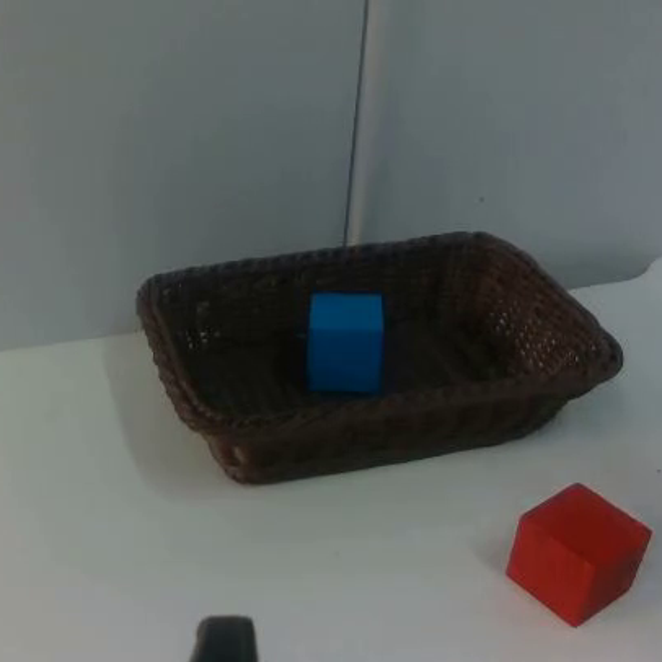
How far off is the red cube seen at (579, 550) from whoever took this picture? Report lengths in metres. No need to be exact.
0.53 metres

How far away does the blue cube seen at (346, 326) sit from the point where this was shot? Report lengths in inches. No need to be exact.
26 inches

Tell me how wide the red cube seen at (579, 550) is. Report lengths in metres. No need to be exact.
0.07 metres

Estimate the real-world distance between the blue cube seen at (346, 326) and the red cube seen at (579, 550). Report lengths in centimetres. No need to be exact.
21 centimetres

